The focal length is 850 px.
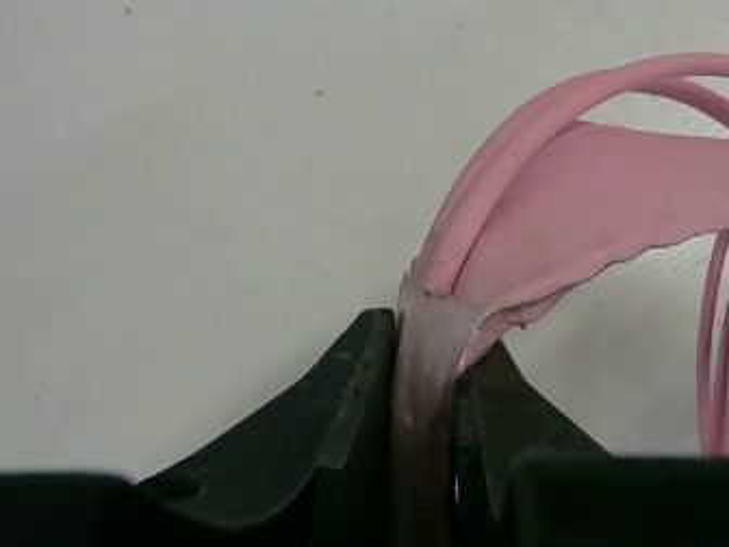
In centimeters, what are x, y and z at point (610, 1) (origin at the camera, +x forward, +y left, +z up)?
(40.5, -12.2, 13.5)

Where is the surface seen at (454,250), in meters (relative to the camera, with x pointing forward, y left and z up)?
(0.133, -0.014, 0.004)

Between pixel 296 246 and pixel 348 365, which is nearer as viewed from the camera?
pixel 348 365

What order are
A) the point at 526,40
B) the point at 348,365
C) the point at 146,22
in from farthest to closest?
1. the point at 146,22
2. the point at 526,40
3. the point at 348,365

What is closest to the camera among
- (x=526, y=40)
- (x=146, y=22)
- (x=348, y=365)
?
(x=348, y=365)

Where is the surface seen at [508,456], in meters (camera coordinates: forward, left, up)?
(0.081, -0.014, -0.017)

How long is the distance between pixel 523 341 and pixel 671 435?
82 mm

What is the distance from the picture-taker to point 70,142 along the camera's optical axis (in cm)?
44.1

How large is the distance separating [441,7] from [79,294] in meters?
0.23

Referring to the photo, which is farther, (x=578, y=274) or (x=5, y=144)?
(x=5, y=144)

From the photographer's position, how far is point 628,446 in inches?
15.40

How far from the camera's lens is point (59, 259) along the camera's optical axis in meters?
0.44

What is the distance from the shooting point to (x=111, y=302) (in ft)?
1.42

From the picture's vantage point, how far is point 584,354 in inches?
15.61

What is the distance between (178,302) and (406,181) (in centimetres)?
12.6

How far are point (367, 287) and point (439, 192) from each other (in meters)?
0.06

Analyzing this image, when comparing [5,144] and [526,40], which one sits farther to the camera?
[5,144]

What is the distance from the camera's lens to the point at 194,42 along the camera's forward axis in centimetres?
43.6

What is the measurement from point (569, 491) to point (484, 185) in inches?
4.40

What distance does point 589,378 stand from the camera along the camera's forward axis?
0.40m

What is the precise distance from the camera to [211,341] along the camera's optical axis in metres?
0.42

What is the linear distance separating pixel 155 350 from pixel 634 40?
0.918 ft

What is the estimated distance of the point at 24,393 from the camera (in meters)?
0.43
